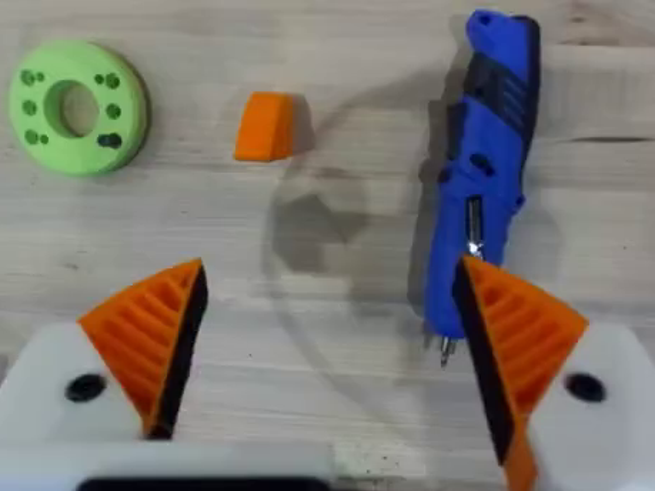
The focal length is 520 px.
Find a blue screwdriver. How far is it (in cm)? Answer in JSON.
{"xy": [494, 113], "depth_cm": 31.0}
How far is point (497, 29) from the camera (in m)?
0.30
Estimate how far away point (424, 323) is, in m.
0.38
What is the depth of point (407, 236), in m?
0.37
